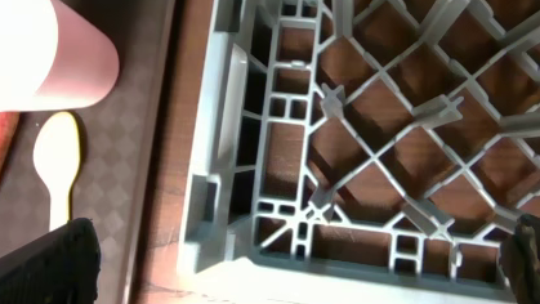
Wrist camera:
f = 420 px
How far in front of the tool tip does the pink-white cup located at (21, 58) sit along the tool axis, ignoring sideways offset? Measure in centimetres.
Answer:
In the pointing direction, the distance still to close between the jaws and the pink-white cup located at (21, 58) is 13.7 cm.
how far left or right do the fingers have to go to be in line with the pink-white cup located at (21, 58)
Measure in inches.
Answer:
The horizontal offset in the image from the tool tip to the pink-white cup located at (21, 58) is 5.8 in to the left.
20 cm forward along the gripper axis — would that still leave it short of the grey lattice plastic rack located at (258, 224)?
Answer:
no
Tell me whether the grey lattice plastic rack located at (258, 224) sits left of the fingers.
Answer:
yes
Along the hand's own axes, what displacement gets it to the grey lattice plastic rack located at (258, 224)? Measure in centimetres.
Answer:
The TCP reaches the grey lattice plastic rack located at (258, 224) after a tool-frame translation of 2.5 cm to the left, 11.4 cm down and 13.9 cm forward.
